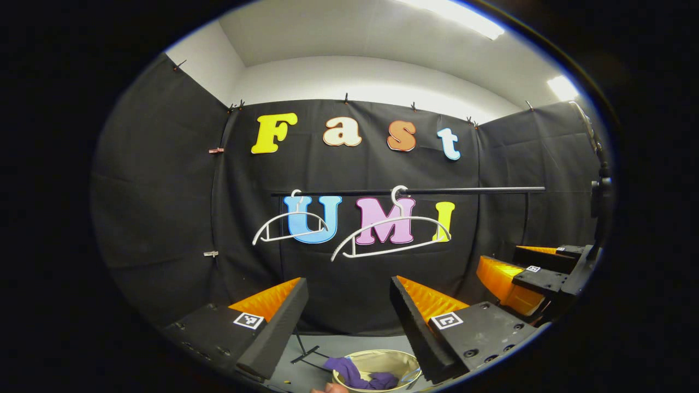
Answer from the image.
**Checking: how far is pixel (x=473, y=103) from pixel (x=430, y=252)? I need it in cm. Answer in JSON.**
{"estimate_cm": 184.6}

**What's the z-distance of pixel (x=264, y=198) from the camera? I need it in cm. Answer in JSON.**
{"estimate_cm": 95.5}

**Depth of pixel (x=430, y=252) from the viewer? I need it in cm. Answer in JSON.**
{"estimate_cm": 101.2}

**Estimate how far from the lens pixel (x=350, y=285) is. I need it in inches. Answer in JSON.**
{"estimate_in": 37.4}

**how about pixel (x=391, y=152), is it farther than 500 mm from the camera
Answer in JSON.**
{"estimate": true}

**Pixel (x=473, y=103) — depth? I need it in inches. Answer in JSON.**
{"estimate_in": 50.2}

